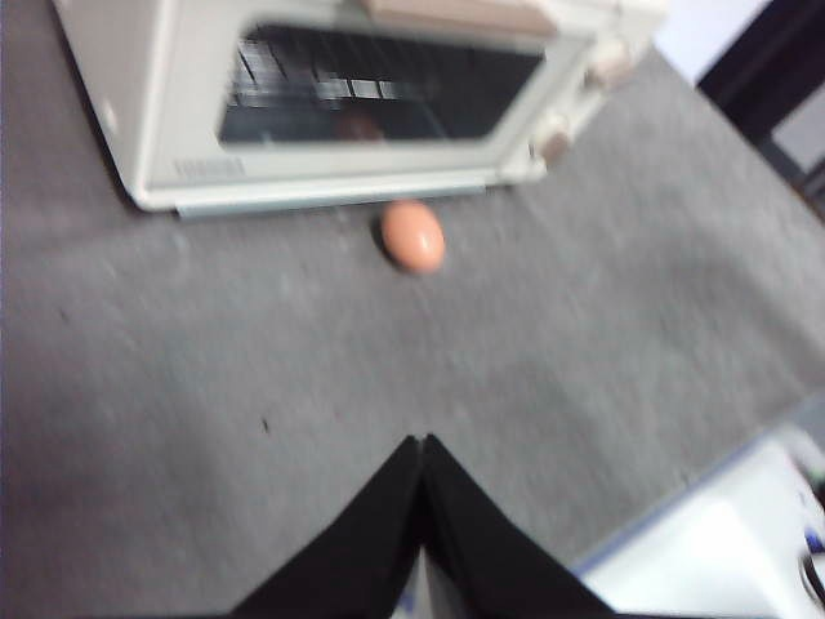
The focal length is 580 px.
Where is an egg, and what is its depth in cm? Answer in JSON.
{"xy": [410, 228], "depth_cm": 43.3}
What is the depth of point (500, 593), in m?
0.067
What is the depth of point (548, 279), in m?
0.525
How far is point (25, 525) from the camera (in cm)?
25.9
